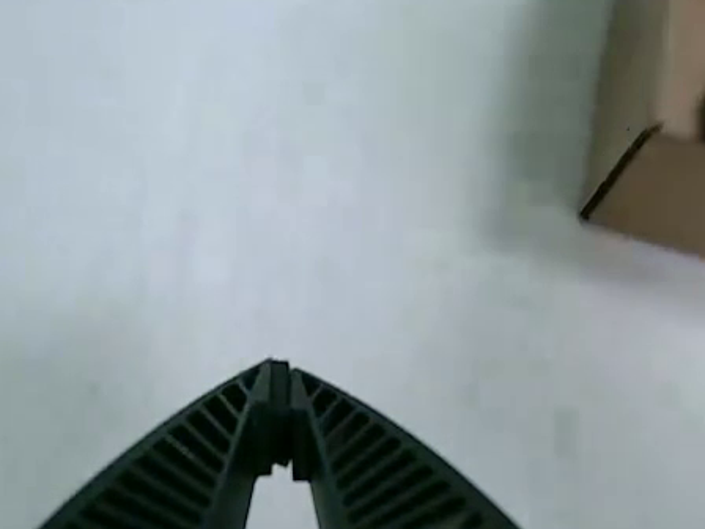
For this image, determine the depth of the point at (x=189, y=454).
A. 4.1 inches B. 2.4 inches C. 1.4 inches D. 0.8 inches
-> A
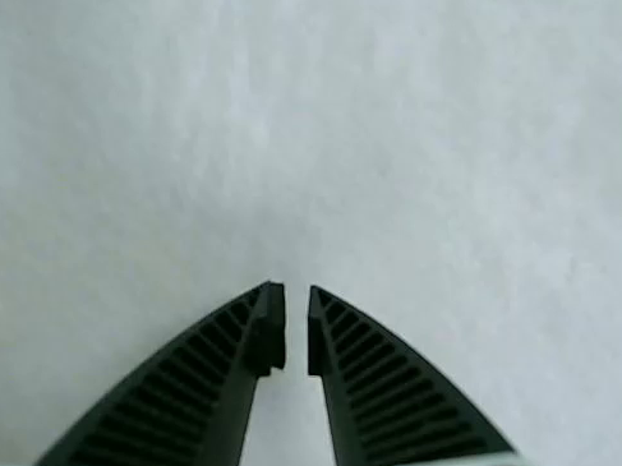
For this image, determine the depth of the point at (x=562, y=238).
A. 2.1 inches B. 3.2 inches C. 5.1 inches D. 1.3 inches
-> C
